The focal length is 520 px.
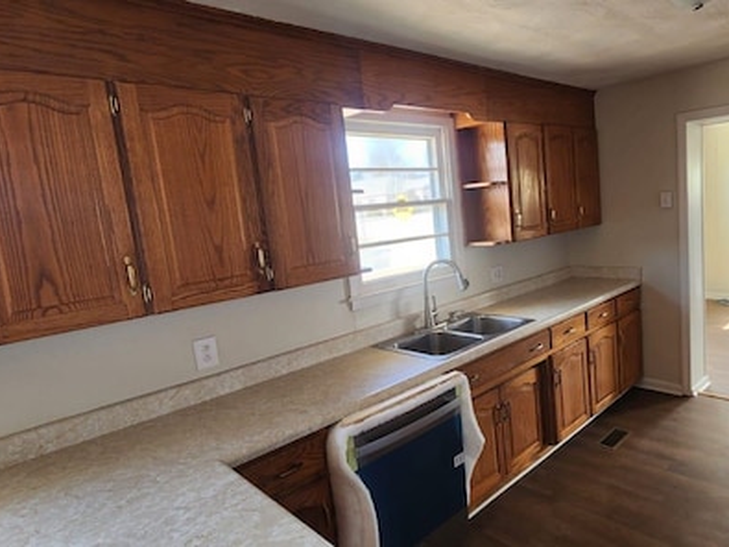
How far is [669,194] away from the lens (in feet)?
10.3

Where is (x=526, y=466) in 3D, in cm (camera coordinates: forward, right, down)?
(265, 87, 102)

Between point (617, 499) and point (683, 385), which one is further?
point (683, 385)

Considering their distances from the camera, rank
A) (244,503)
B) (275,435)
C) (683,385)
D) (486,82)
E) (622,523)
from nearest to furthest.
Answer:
(244,503) → (275,435) → (622,523) → (486,82) → (683,385)

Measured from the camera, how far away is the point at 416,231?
2.80 metres

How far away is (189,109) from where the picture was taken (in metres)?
1.77

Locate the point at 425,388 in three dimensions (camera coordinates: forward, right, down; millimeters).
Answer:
(1930, 236, 430)

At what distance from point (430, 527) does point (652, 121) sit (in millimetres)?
2814

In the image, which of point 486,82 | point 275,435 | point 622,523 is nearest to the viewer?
point 275,435

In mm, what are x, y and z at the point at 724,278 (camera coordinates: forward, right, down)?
(5774, 4429, 57)

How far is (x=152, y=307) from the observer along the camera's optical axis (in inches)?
68.1

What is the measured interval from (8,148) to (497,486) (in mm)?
2281

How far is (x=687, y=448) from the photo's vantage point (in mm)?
2627

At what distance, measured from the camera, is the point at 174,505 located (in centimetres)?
137

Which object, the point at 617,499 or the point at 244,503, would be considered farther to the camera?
the point at 617,499

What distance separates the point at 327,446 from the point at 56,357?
89 centimetres

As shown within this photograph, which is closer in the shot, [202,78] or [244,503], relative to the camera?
[244,503]

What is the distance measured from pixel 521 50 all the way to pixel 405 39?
0.62 m

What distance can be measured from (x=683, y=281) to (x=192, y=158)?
3021 millimetres

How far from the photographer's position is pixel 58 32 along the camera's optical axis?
1590mm

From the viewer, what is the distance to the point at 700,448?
8.54ft

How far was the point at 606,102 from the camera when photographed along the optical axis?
3.38 m

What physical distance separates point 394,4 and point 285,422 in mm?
1487
